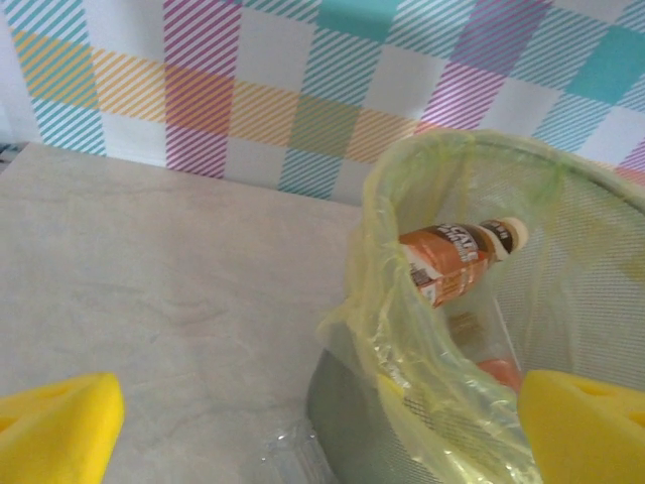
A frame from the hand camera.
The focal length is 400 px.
distance camera the brown bottle at (448, 260)
=> 0.276 metres
Compute the depth of pixel (486, 428) in camera coordinates.
=> 0.158 metres
Distance between pixel (104, 322) and the brown bottle at (448, 260) please
=> 0.361 metres
